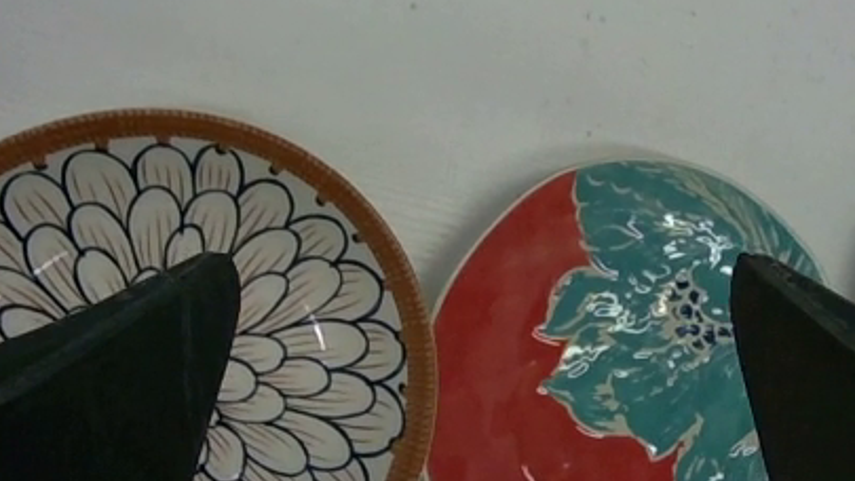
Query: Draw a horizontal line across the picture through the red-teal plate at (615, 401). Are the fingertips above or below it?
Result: The fingertips appear above the red-teal plate at (615, 401) in the picture.
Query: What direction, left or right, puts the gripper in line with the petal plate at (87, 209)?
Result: The lateral correction needed for the petal plate at (87, 209) is to the left.
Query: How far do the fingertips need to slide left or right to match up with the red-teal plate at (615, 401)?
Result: Measured sideways from the fingers, the position of the red-teal plate at (615, 401) is 5.1 centimeters to the right.
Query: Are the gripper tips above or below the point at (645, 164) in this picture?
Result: The gripper tips appear below the point at (645, 164) in the picture.
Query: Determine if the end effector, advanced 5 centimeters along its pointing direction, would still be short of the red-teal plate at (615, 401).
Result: yes
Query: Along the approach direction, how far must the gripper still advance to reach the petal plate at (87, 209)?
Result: The axial distance from the jaws to the petal plate at (87, 209) is 9.8 centimeters.
